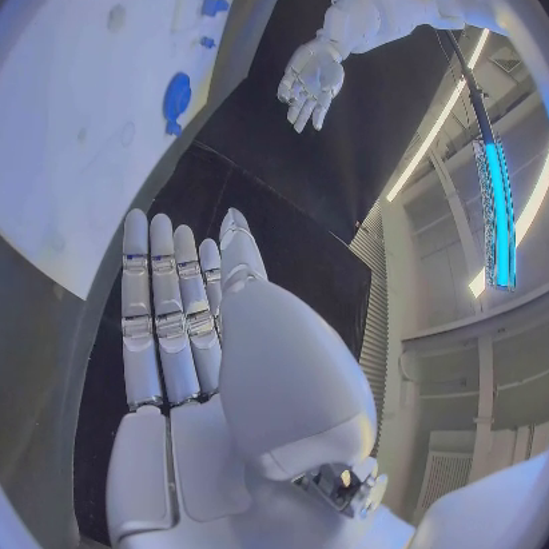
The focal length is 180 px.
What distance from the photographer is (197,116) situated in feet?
1.014

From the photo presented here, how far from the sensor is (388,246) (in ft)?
5.667

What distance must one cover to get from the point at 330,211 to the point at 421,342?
55.59 inches

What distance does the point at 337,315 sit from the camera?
3.431ft

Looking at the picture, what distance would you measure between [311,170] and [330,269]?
480 mm

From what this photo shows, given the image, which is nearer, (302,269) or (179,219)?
(179,219)

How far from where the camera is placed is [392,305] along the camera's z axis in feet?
4.972

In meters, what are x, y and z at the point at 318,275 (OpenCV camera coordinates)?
(0.254, 0.006, 1.026)

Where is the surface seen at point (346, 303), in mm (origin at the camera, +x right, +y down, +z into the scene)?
(462, 149, 1101)

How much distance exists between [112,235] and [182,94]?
7.11 inches

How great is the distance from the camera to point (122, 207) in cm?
17.9

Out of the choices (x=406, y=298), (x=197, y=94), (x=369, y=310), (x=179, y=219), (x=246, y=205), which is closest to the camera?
(x=197, y=94)

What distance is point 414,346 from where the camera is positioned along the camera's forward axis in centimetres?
144.3

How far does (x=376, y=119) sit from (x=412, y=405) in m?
2.049

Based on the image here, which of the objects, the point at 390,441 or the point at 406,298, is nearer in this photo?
the point at 390,441

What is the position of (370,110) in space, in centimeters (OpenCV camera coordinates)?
(47.8, -64.1, 67.8)

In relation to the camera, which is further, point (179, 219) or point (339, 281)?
point (339, 281)

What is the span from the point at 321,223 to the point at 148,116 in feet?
3.561

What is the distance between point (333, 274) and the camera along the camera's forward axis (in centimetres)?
108.7

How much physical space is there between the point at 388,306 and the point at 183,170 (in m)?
1.768

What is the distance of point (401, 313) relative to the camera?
1.581m

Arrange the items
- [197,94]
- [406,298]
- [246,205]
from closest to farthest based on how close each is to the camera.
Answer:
[197,94] → [246,205] → [406,298]

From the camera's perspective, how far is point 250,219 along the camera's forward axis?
0.887m
